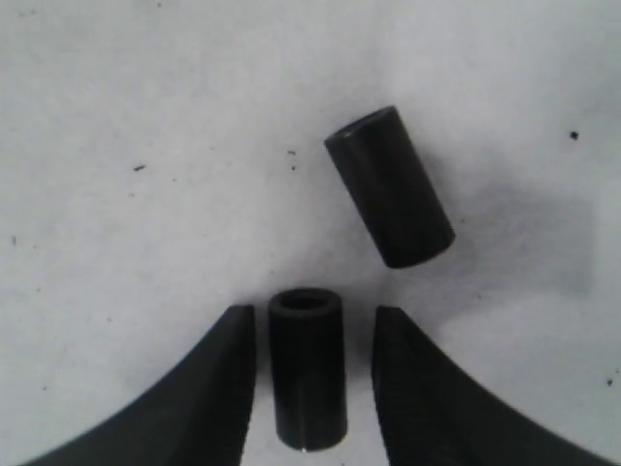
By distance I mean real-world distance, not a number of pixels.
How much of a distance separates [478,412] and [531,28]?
0.092 metres

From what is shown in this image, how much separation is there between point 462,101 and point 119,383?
11.4cm

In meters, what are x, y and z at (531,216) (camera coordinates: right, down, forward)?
(0.058, 0.001, 0.127)

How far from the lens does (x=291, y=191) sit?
12.1 cm

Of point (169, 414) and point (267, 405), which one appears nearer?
point (169, 414)

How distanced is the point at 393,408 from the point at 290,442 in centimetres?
3.1

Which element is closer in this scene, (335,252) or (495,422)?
(495,422)

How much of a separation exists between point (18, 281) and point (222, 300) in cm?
5.0

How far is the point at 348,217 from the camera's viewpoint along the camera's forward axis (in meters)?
0.123

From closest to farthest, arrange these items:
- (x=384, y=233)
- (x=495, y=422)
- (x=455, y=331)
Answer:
(x=495, y=422) → (x=384, y=233) → (x=455, y=331)

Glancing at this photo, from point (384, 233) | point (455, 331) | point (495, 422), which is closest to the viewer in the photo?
point (495, 422)

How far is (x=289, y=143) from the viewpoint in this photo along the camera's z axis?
119mm

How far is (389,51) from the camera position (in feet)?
0.383

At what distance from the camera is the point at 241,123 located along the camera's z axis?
11.7 centimetres

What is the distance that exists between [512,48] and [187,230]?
0.092 m

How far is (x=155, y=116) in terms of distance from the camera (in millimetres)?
115

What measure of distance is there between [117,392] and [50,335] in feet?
0.074

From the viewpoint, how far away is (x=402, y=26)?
0.380 ft

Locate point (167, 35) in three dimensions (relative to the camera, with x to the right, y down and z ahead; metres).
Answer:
(-0.033, -0.041, 0.112)

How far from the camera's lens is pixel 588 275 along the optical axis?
0.131m

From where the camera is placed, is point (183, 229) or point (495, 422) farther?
point (183, 229)

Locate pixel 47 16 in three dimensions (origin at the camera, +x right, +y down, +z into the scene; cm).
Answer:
(-6.0, -4.4, 10.9)

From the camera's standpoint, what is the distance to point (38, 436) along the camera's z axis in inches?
5.02
